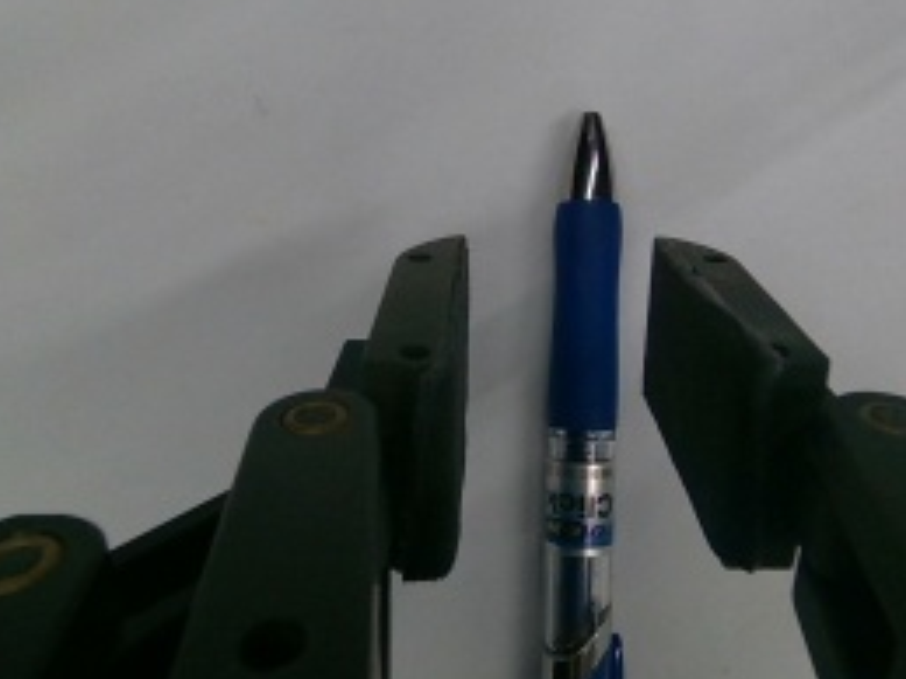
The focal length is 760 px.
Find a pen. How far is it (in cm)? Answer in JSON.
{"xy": [582, 642], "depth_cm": 12.5}
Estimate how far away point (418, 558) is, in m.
0.074
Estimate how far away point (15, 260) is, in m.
0.125
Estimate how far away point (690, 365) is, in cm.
9.5
